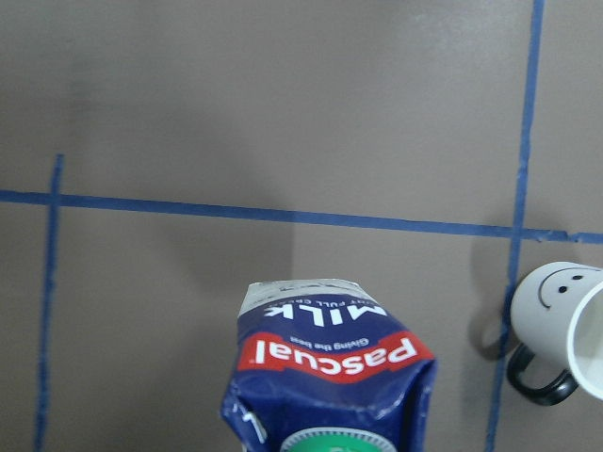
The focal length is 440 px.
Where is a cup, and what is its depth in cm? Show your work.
Location: (558, 300)
Edge pixels: (554, 263), (554, 403)
Span in the image = 403 − 263 = 140 px
Physical span ≈ 11.5 cm
Distance from the camera = focal length × physical span ÷ span in the image = 440 × 11.5 ÷ 140 = 36.1 cm
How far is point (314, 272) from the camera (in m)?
0.38
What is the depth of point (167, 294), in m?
0.37
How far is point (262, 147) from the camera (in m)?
0.37
